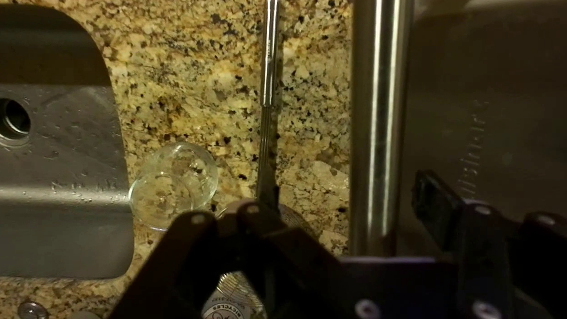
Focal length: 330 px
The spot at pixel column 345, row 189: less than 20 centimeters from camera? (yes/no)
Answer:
No
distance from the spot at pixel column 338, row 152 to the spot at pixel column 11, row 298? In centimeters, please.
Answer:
56.7
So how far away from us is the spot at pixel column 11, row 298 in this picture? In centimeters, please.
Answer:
53.7
